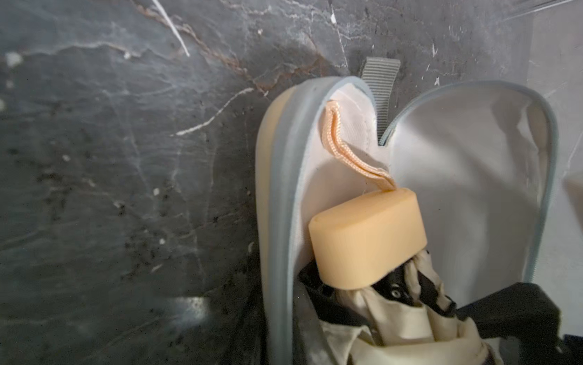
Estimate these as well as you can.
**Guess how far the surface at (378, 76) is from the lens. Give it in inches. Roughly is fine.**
5 in

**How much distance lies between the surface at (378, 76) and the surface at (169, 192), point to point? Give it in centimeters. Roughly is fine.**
13 cm

